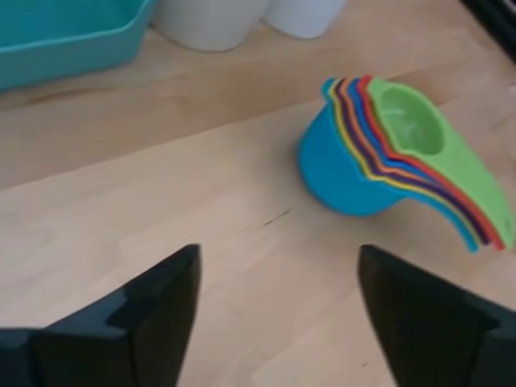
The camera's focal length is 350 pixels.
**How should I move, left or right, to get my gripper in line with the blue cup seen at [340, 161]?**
Right.

